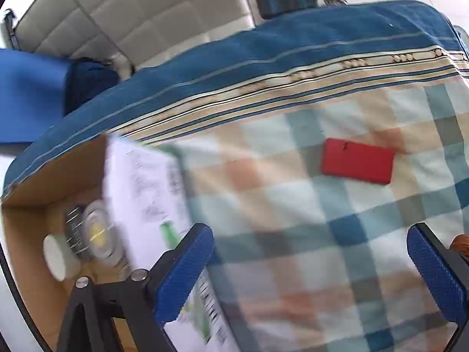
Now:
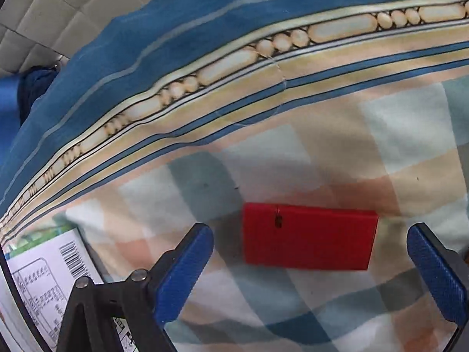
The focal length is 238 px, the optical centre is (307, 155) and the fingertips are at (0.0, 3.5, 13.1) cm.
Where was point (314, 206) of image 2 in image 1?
[363, 143]
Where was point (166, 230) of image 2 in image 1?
[273, 153]
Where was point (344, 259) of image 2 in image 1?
[377, 174]
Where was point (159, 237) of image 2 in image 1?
[266, 158]
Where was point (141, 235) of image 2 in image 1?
[250, 156]
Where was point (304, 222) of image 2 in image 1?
[357, 149]
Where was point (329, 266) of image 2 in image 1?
[369, 178]
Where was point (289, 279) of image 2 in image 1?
[345, 187]
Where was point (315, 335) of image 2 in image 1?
[357, 238]
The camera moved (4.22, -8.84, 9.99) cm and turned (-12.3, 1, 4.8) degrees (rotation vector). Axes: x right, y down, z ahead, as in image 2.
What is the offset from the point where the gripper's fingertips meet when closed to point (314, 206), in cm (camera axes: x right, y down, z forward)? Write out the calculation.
In image 1: (363, 143)
Lens distortion: small
Without the rotation = (363, 143) rotated by (12.3, -1, -4.8) degrees = (357, 86)
Parallax in y = 86 − 206 = -120 px
Pixels from centre = 86 − 155 = -69 px
Depth = (focal length × move down − pixels from centre × move ahead) ÷ parallax = (238 × (-8.84) − (-69) × 9.99) ÷ (-120) = (-2103.92 − (-689.31)) ÷ (-120) = -1414.61 ÷ (-120) = 11.8 cm
Right of the camera = (x − centre x) × depth ÷ focal length = (314 − 307) × 11.8 ÷ 238 = 0.3 cm
Down from the camera = (y − centre y) × depth ÷ focal length = (206 − 155) × 11.8 ÷ 238 = 2.5 cm
Offset = (right, down, depth) − fingertips = (0.3, 2.5, 11.8) − (0.0, 3.5, 13.1) = (0.3, -1.0, -1.3) cm
If I closed now, would that point be between the fingertips? maybe
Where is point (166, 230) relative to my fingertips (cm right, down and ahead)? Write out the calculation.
In image 1: (273, 153)
Lens distortion: too large to triangulate
Depth ≈ 11.3 cm
Right of the camera ≈ -8.1 cm
Down from the camera ≈ 4.3 cm
Offset = (right, down, depth) − fingertips = (-8.1, 4.3, 11.3) − (0.0, 3.5, 13.1) = (-8.1, 0.8, -1.8) cm
If I closed now, would that point be between the fingertips? no
